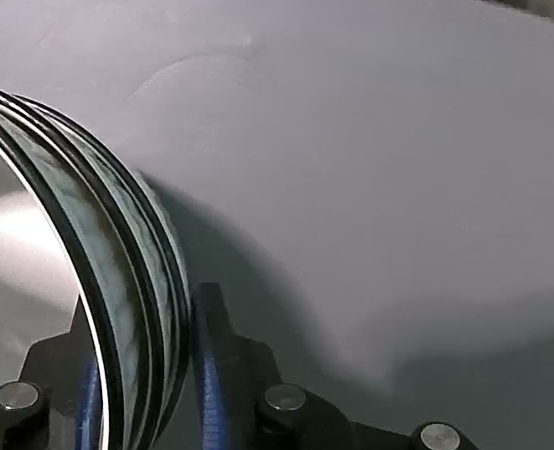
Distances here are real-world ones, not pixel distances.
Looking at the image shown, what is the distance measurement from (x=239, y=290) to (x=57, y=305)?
0.057 m

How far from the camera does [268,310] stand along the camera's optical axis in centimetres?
16.7

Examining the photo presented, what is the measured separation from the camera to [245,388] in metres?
0.092

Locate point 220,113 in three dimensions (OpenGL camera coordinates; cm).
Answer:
(-1.7, 3.5, -16.0)

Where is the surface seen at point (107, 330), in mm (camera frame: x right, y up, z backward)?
(-29, -19, -86)

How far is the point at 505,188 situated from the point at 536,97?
0.032m

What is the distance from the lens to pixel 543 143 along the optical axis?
0.522 feet

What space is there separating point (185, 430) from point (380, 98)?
0.129 metres

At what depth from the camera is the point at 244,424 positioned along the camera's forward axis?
0.083 m

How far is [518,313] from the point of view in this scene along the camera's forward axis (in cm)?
16.6

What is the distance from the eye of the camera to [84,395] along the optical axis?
0.269ft

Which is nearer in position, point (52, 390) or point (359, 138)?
point (52, 390)

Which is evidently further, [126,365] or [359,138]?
[359,138]

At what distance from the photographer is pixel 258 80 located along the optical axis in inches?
6.24

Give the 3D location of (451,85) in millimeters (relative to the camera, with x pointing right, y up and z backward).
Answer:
(58, 43, -158)

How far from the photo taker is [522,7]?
508 mm

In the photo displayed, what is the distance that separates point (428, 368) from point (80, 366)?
121 millimetres

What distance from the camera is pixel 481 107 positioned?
15.8 centimetres

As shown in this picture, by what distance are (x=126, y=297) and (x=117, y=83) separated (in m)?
0.092

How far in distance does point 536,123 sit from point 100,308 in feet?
0.485

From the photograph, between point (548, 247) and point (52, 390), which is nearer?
point (52, 390)
